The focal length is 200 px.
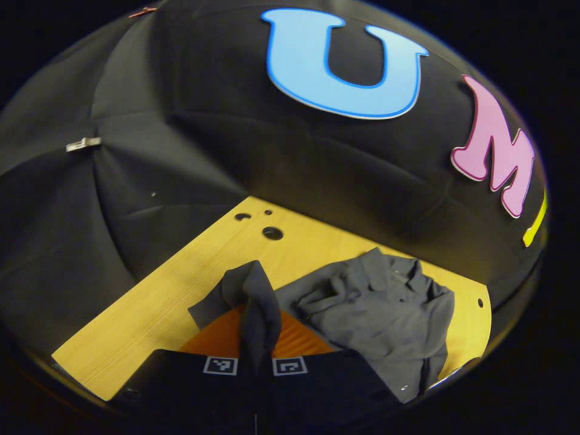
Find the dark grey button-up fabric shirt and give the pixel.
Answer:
(378, 308)

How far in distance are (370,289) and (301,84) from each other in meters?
0.49

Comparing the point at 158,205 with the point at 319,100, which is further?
the point at 158,205

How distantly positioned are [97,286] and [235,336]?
0.72 meters

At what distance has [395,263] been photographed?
0.46 meters

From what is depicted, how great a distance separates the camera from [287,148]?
16.45 inches

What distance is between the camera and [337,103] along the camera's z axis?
0.972 ft

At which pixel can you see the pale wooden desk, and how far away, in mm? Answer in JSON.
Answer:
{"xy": [142, 320], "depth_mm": 197}

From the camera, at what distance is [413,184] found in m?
0.36

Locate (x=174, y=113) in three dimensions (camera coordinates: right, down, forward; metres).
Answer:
(-0.307, -0.342, 0.398)

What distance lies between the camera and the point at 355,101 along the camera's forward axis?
0.923 ft

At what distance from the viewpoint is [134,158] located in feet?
1.30

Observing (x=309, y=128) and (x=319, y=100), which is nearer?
(x=319, y=100)

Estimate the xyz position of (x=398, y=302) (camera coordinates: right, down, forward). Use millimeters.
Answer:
(256, 210, 351)

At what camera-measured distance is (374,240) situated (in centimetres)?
52.6

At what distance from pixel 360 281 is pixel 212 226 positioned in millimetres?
377

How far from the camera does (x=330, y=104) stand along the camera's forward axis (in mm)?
302

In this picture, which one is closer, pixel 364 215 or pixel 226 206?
pixel 364 215

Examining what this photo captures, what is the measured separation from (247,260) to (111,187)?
0.47m
